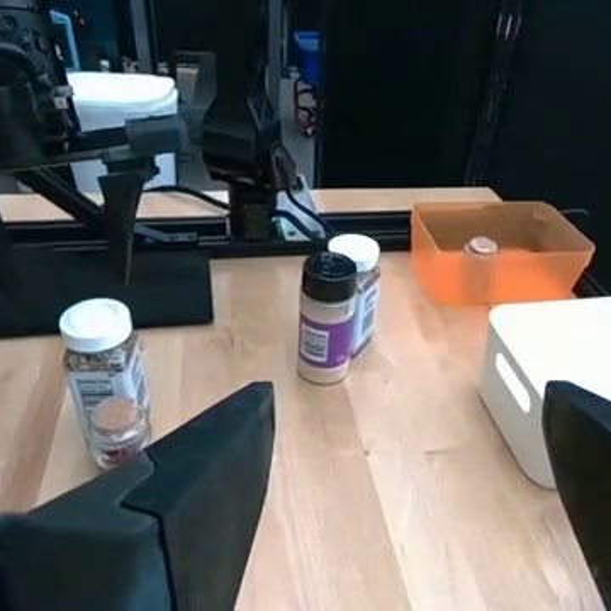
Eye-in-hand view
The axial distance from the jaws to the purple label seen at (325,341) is 0.328 m.
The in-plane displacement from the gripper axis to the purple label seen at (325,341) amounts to 0.039 m to the left and 0.134 m down.
